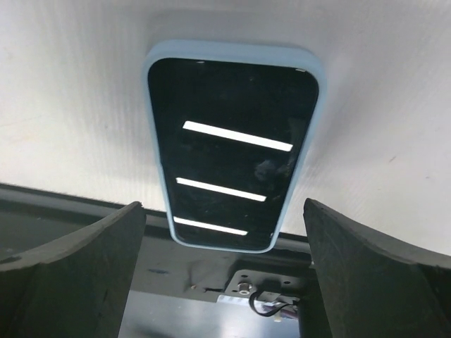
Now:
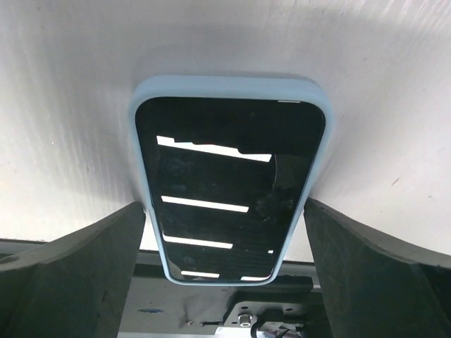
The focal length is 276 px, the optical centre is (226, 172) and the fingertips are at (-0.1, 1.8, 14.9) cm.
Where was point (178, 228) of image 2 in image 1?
[183, 188]
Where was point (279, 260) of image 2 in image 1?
[277, 229]
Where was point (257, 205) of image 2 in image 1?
[256, 170]
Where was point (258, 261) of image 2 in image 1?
[257, 228]
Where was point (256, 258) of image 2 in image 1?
[255, 224]
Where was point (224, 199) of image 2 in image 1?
[225, 162]
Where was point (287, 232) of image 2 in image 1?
[284, 199]
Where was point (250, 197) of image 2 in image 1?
[249, 161]
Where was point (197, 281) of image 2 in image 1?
[201, 244]
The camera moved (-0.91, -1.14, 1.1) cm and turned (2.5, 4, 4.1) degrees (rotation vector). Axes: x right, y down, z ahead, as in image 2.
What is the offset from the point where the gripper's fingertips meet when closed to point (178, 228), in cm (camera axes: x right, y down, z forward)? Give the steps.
In image 1: (183, 188)
Lens distortion: small
Corrected for the turn = (183, 188) rotated by (-2.5, -4, -4.1) degrees = (165, 204)
Parallax in y = 204 − 228 = -24 px
Pixels from centre = 204 − 172 = 32 px
Depth = (focal length × move down − pixels from centre × move ahead) ÷ parallax = (276 × (-1.14) − 32 × 1.1) ÷ (-24) = (-314.64 − 35.2) ÷ (-24) = -349.84 ÷ (-24) = 14.6 cm
Right of the camera = (x − centre x) × depth ÷ focal length = (178 − 226) × 14.6 ÷ 276 = -2.5 cm
Down from the camera = (y − centre y) × depth ÷ focal length = (228 − 172) × 14.6 ÷ 276 = 3.0 cm
Offset = (right, down, depth) − fingertips = (-2.5, 3.0, 14.6) − (-0.1, 1.8, 14.9) = (-2.4, 1.2, -0.3) cm
Between the fingers? maybe
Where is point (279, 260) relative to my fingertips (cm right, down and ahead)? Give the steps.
In image 1: (277, 229)
Lens distortion: small
Corrected for the turn = (277, 229) rotated by (-2.5, -4, -4.1) degrees = (262, 238)
Parallax in y = 238 − 260 = -22 px
Pixels from centre = 238 − 172 = 66 px
Depth = (focal length × move down − pixels from centre × move ahead) ÷ parallax = (276 × (-1.14) − 66 × 1.1) ÷ (-22) = (-314.64 − 72.6) ÷ (-22) = -387.24 ÷ (-22) = 17.6 cm
Right of the camera = (x − centre x) × depth ÷ focal length = (279 − 226) × 17.6 ÷ 276 = 3.4 cm
Down from the camera = (y − centre y) × depth ÷ focal length = (260 − 172) × 17.6 ÷ 276 = 5.6 cm
Offset = (right, down, depth) − fingertips = (3.4, 5.6, 17.6) − (-0.1, 1.8, 14.9) = (3.5, 3.8, 2.7) cm
Between the fingers? no
